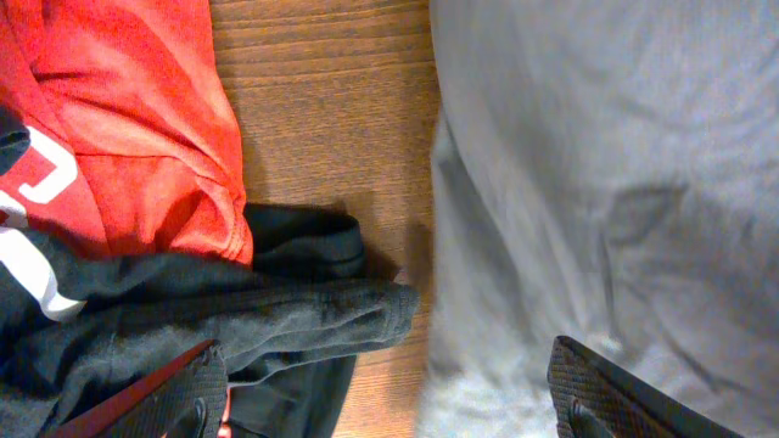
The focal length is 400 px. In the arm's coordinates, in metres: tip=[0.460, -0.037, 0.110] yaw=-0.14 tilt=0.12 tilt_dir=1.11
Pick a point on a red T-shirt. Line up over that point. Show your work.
Red T-shirt: pixel (123, 181)
Where the gripper would land: (380, 206)
Offset right in the picture ≈ -0.119 m
Offset up in the picture ≈ 0.019 m
Picture right, in the arm's axes = (cos(yaw), sin(yaw)) = (cos(-0.14), sin(-0.14)) = (0.990, -0.140)
Picture up, in the arm's axes = (-sin(yaw), cos(yaw)) = (0.140, 0.990)
Move = offset right × picture right + offset up × picture up = -0.119 × (0.990, -0.140) + 0.019 × (0.140, 0.990) = (-0.115, 0.035) m
Goal = tip + move = (0.460, -0.037) + (-0.115, 0.035) = (0.345, -0.002) m
Distance to move = √((-0.115)² + 0.035²) = 0.120 m
Lined up before the move (within 0.02 m)? 0.120 ≥ 0.02, so no
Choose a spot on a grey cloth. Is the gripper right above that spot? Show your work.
Grey cloth: pixel (606, 151)
Where the gripper would land: (380, 206)
Offset right in the picture ≈ 0.117 m
Offset up in the picture ≈ 0.030 m
Picture right, in the arm's axes = (cos(yaw), sin(yaw)) = (cos(-0.14), sin(-0.14)) = (0.990, -0.140)
Picture up, in the arm's axes = (-sin(yaw), cos(yaw)) = (0.140, 0.990)
Move = offset right × picture right + offset up × picture up = 0.117 × (0.990, -0.140) + 0.030 × (0.140, 0.990) = (0.120, 0.013) m
Goal = tip + move = (0.460, -0.037) + (0.120, 0.013) = (0.580, -0.024) m
Distance to move = √(0.120² + 0.013²) = 0.121 m
Lined up (within 0.02 m)? 0.121 ≥ 0.02, so no
